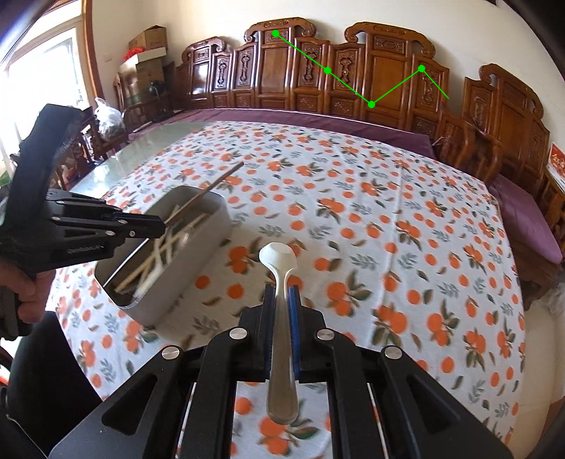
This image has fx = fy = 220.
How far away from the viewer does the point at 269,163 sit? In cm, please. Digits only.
47.1

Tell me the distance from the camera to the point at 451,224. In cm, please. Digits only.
31.7

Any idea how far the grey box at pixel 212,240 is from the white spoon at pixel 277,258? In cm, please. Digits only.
16.2

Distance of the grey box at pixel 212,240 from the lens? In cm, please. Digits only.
28.8

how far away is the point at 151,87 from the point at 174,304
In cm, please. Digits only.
196.3

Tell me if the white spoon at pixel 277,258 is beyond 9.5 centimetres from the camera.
Yes

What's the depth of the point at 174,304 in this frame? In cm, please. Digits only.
24.6

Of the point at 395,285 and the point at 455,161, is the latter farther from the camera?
Yes

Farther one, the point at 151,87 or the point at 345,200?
point at 151,87

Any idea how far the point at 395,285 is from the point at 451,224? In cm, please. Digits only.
20.7

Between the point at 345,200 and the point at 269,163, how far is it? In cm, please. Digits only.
20.1

